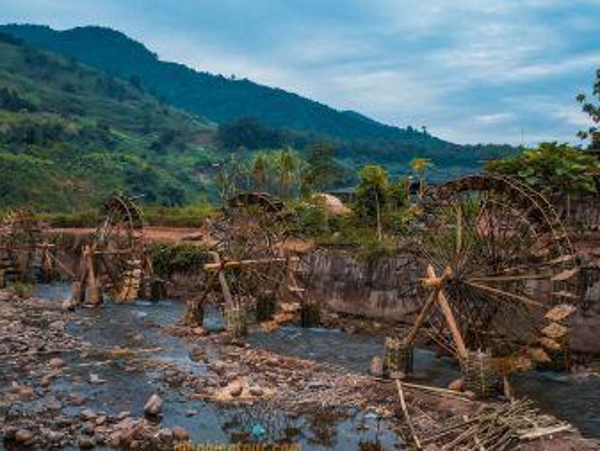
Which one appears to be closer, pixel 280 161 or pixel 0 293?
pixel 0 293

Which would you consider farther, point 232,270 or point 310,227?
point 310,227

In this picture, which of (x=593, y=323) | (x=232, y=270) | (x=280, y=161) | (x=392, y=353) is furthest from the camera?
(x=280, y=161)

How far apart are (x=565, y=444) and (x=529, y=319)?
8827mm

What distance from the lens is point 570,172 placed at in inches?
993

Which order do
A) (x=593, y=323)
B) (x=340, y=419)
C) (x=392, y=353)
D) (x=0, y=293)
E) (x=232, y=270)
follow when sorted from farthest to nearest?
(x=0, y=293) → (x=232, y=270) → (x=593, y=323) → (x=392, y=353) → (x=340, y=419)

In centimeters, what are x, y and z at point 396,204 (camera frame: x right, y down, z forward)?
(449, -101, 3066)

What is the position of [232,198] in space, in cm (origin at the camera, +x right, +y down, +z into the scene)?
(-263, -103, 2458)

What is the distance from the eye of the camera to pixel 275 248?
79.1 ft

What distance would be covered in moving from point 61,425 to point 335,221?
2141 centimetres

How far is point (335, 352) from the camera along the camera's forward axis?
19.2 meters

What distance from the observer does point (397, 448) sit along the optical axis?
458 inches

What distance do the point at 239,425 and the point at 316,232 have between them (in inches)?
743

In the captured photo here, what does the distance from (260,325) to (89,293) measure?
26.7 ft

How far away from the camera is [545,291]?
19.9 meters

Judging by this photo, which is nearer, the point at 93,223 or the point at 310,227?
the point at 310,227

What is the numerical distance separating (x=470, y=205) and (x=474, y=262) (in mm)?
1727

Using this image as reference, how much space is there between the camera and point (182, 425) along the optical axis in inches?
483

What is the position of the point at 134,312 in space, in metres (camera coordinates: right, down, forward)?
(-6.70, 3.52, 25.44)

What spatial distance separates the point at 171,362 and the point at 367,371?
5.16m

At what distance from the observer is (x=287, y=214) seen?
79.9 ft

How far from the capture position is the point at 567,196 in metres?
25.3

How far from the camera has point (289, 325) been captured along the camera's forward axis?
925 inches
